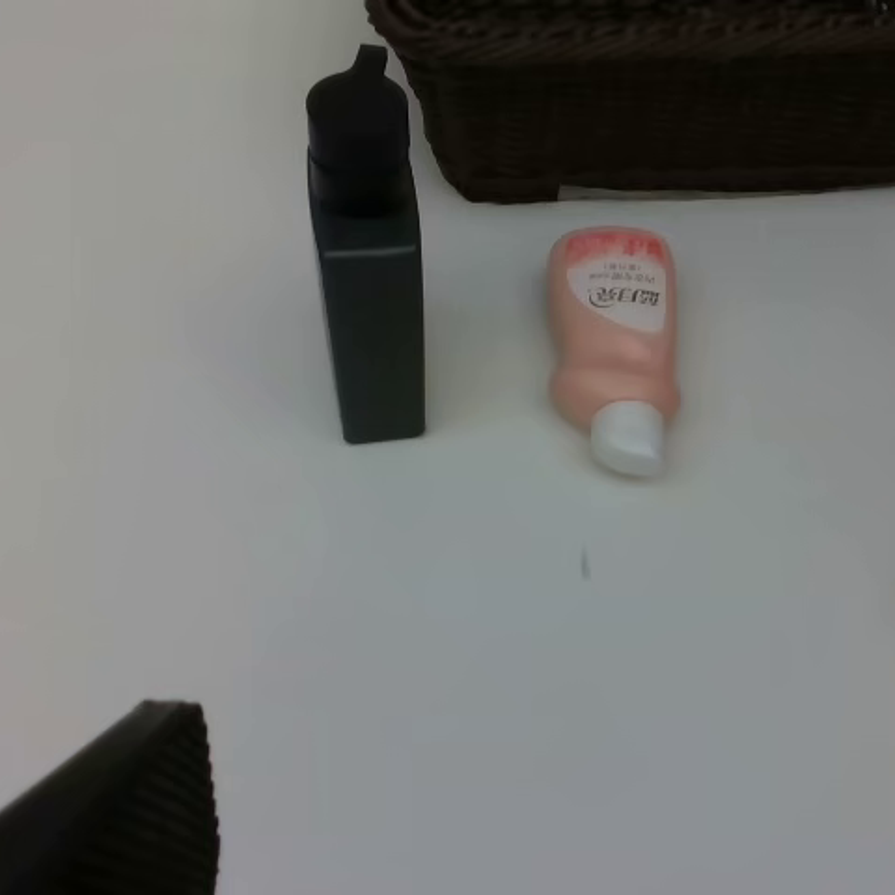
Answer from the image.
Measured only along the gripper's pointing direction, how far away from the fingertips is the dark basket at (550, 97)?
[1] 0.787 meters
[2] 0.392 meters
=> 2
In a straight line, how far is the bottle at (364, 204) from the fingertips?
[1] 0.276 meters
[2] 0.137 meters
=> 1
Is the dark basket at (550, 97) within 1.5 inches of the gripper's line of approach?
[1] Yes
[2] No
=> 1
